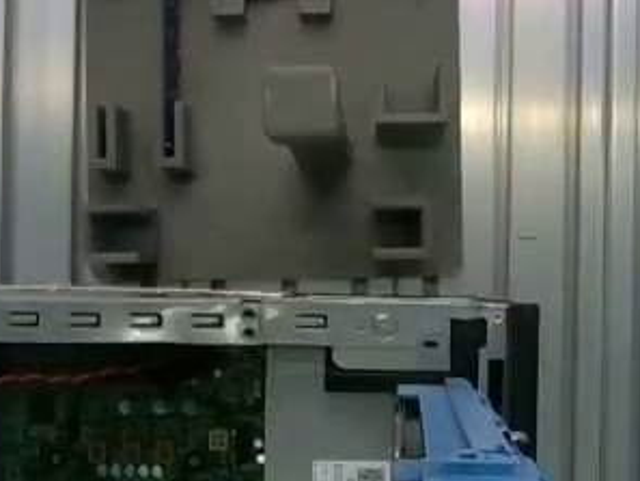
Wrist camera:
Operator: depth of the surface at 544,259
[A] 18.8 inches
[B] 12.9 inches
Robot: [A] 18.8 inches
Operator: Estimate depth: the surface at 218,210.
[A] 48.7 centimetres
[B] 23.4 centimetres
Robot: [A] 48.7 centimetres
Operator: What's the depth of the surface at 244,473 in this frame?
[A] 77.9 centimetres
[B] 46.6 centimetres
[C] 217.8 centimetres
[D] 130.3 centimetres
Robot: [B] 46.6 centimetres
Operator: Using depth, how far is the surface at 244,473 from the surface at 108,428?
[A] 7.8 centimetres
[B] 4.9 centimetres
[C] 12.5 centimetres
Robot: [A] 7.8 centimetres
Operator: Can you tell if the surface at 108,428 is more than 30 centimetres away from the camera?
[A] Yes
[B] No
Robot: [A] Yes
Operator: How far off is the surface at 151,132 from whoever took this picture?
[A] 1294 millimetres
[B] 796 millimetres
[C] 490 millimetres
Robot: [C] 490 millimetres
